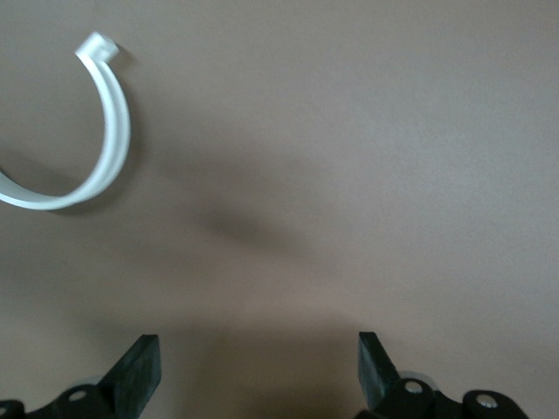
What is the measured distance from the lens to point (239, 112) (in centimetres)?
29.9

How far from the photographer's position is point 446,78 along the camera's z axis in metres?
0.283

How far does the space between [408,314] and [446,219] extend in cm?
10.0

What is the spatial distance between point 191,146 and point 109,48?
104mm

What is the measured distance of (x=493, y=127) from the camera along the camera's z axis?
0.289 m

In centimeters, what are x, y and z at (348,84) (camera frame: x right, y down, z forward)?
(5.6, -11.1, 28.9)

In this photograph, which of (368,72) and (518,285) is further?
(518,285)

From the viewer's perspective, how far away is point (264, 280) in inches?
13.06

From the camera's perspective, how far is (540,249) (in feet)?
1.013

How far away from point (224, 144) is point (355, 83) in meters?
0.126

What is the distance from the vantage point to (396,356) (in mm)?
340

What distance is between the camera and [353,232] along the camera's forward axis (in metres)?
0.316

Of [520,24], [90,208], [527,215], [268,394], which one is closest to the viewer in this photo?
[520,24]

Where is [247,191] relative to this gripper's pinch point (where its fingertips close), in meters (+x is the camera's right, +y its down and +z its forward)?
(-0.022, -0.082, 0.150)

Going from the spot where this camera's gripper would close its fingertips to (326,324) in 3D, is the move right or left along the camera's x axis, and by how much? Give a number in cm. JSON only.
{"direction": "right", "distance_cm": 5.4}

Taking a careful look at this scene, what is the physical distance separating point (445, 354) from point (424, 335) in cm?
3.1

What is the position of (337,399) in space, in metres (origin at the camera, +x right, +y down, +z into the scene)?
(0.058, 0.196, 0.355)

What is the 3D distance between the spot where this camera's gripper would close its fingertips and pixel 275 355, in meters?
0.203

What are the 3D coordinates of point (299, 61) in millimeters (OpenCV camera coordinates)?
(14, -129, 288)

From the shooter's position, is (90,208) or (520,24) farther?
(90,208)

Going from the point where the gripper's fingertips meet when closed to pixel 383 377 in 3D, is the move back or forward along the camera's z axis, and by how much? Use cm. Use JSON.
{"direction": "back", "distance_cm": 5.0}

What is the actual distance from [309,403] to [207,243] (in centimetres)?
20.3

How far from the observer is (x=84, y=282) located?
345mm

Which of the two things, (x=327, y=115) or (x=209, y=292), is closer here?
(x=327, y=115)

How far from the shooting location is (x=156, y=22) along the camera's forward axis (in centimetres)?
28.7

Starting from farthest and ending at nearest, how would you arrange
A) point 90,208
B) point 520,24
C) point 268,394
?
point 268,394, point 90,208, point 520,24

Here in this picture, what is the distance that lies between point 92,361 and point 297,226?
0.270 meters
